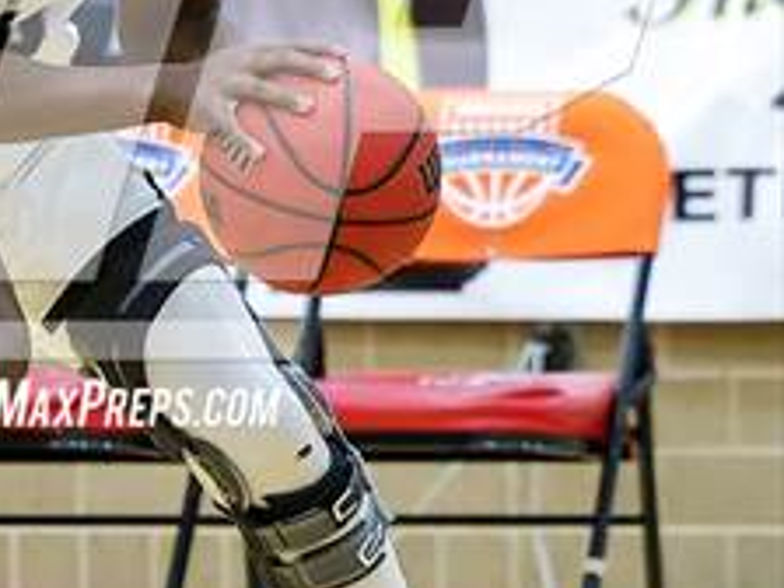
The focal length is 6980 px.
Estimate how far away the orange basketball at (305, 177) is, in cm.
885.3
